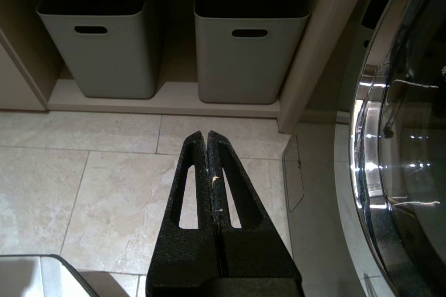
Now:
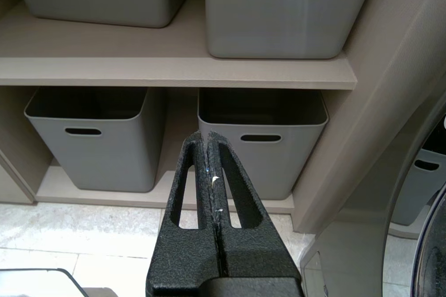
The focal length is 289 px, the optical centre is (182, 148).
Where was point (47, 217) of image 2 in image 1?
[59, 122]
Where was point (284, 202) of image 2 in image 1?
[271, 106]
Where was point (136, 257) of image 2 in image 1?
[140, 152]
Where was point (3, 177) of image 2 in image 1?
[19, 81]
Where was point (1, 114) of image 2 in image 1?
[13, 18]
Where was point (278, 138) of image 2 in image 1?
[265, 32]
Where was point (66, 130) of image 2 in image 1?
[75, 28]
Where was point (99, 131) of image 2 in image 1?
[105, 29]
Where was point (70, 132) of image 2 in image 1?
[78, 31]
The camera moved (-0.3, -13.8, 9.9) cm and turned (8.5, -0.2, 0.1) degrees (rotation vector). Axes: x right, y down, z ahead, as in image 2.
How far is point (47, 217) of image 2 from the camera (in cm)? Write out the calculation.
Match in image 1: (59, 122)
Lens distortion: small
With the camera's turn undone = (59, 122) rotated by (-8.5, 0.2, -0.1) degrees = (60, 165)
Shift in y = 165 - 217 = -52 px
Pixels from centre = 165 - 148 = 17 px
Depth = (focal length · move down - pixels from centre · move ahead) / shift = (289 · (-13.8) - 17 · 9.9) / (-52) = (-3988.2 - 168.3) / (-52) = -4156.5 / (-52) = 79.9 cm
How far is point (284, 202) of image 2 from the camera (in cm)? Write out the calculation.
Match in image 1: (271, 106)
Lens distortion: small
With the camera's turn undone = (271, 106) rotated by (-8.5, 0.2, -0.1) degrees = (271, 149)
Shift in y = 149 - 202 = -53 px
Pixels from centre = 149 - 148 = 1 px
Depth = (focal length · move down - pixels from centre · move ahead) / shift = (289 · (-13.8) - 1 · 9.9) / (-53) = (-3988.2 - 9.9) / (-53) = -3998.1 / (-53) = 75.4 cm
